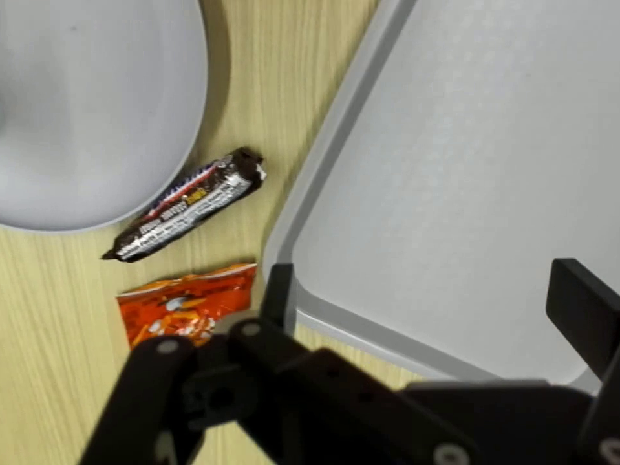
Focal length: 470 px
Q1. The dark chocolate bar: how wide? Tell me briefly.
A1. Around 3.5 centimeters across.

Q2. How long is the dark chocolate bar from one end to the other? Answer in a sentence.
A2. It's 13.9 centimeters long.

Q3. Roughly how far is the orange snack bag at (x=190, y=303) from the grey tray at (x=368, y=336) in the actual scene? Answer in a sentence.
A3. I get 14.1 centimeters.

